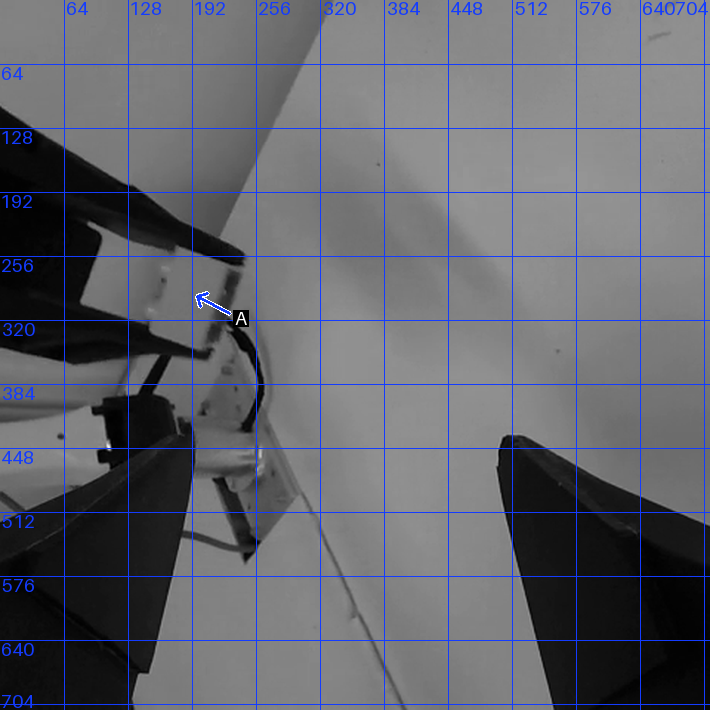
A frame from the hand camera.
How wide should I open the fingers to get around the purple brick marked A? My estimate is 2.5 cm.
